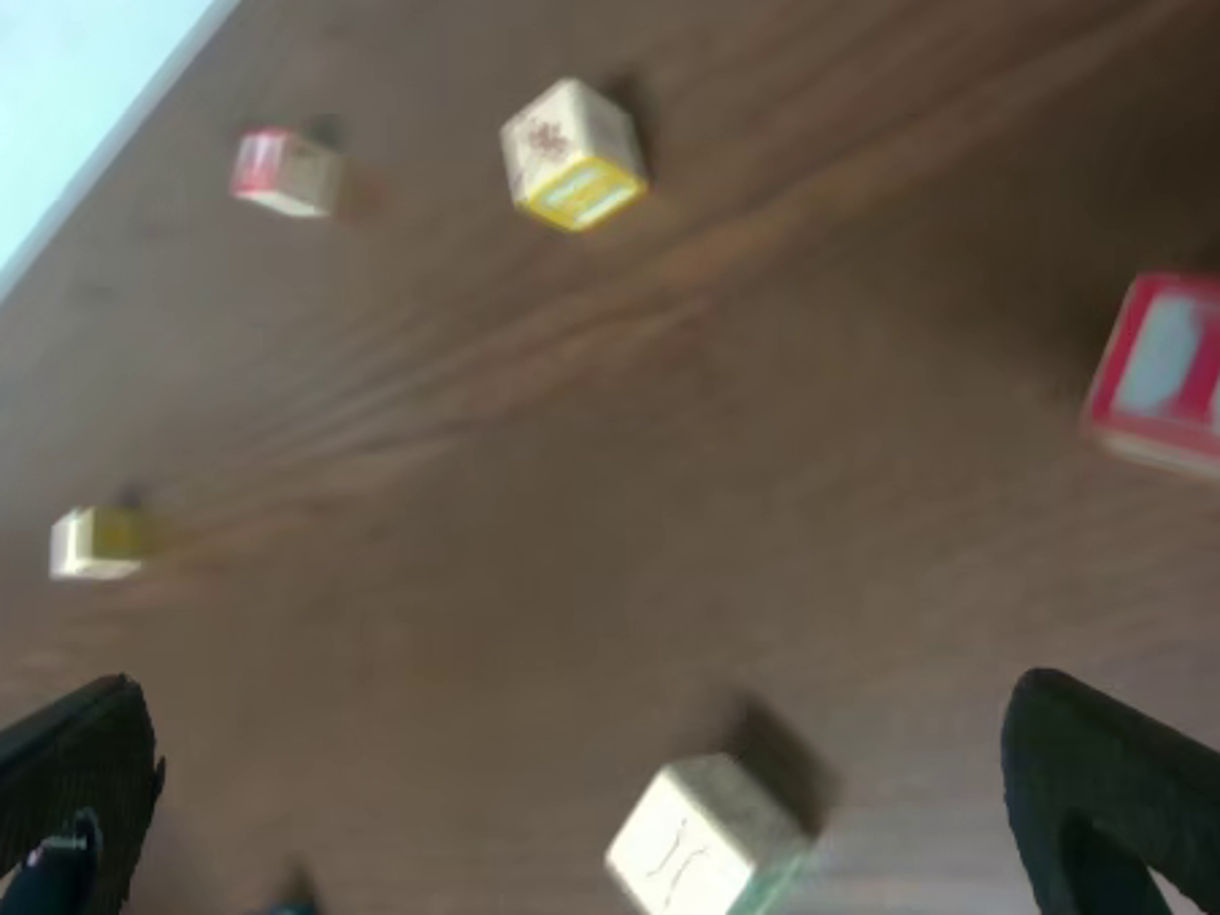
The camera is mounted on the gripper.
Question: A card covers exactly one half of the image, left or right. Which half must it be if the soccer-ball block seen at (96, 534) is hidden?
Options: left | right
Answer: left

Question: If a caption for this image read 'the cube seen at (288, 169) is on the right, the soccer-ball block seen at (96, 534) is on the left', would the caption contain an error?
Options: no | yes
Answer: no

Question: Pushing the cube seen at (288, 169) from its left side in the image, would it travel toward the edge or the middle of the photo?
Options: the edge | the middle
Answer: the middle

